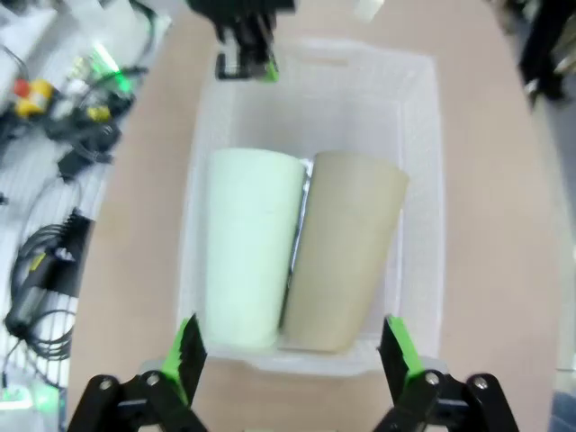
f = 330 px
**Question:** depth from camera for the mint green cup
**Answer:** 24.4 cm

**Question:** Give the depth of the surface at (x=345, y=236) relative to the camera.
**Answer:** 23.7 cm

**Question:** Could you check which is nearer to the camera, the surface at (x=264, y=297) or the surface at (x=119, y=23)?
**Answer:** the surface at (x=264, y=297)

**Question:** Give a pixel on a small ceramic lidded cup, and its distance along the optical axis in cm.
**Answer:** not in the image

**Question:** Is there a tan cup in this image? (yes/no)
**Answer:** yes

